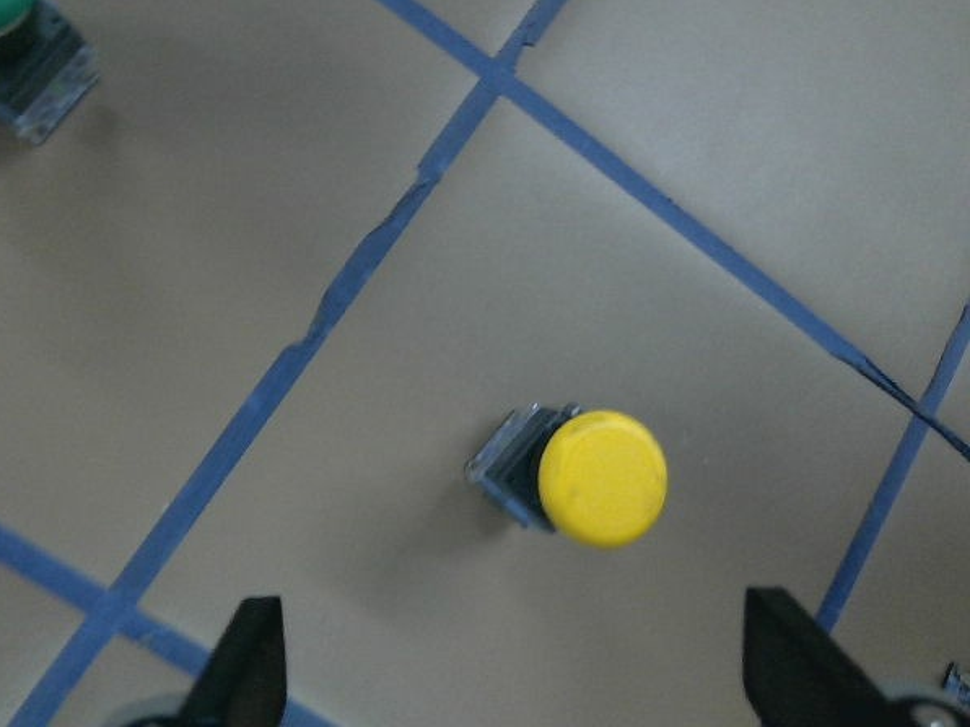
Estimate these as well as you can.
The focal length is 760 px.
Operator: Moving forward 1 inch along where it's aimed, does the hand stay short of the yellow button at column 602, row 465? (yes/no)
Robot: Yes
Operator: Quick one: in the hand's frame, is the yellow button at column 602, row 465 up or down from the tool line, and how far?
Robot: 0.7 inches up
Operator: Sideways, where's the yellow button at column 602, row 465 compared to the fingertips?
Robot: 1.2 inches to the right
